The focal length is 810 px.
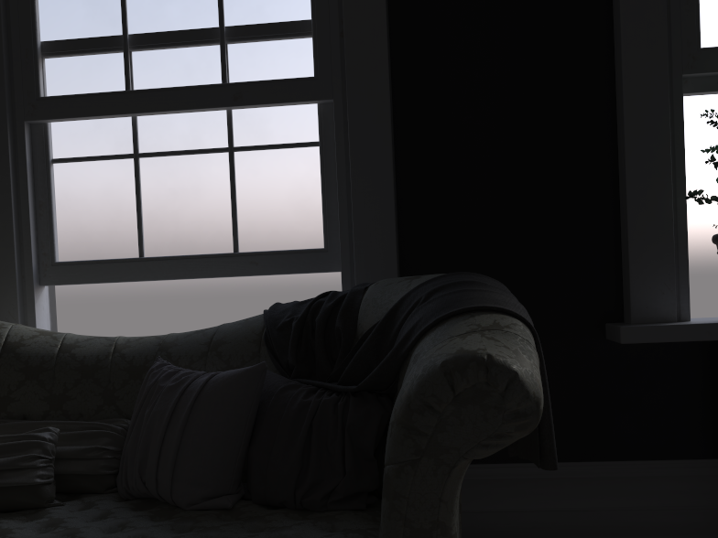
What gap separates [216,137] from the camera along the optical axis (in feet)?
11.7

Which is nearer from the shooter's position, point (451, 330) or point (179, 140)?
point (451, 330)

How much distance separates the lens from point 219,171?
3.58 metres

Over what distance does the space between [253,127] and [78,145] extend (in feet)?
2.61

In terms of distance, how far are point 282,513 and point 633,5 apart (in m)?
2.39

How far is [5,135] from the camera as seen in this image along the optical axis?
357 centimetres

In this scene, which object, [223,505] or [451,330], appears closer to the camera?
[451,330]

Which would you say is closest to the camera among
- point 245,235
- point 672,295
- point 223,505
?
point 223,505

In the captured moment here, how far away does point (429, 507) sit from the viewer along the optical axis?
5.92ft

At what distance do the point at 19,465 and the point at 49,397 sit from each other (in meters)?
0.44

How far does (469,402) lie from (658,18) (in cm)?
217

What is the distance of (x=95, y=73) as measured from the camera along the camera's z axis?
11.8ft

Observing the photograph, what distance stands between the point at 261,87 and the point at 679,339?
198 cm

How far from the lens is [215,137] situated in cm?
358

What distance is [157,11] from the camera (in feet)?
11.7

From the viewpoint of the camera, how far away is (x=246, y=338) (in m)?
2.91

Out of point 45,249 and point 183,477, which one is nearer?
point 183,477

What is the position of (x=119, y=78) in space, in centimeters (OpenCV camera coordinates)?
(-104, -82, 358)

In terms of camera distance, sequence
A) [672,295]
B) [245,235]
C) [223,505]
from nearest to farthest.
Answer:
[223,505] → [672,295] → [245,235]

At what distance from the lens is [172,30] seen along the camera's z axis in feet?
11.7

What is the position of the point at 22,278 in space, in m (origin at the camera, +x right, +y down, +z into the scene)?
(-1.49, 0.04, 3.60)

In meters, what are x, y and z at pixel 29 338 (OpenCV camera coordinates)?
(-1.25, 0.26, 3.08)

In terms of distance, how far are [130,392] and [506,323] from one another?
1496 mm
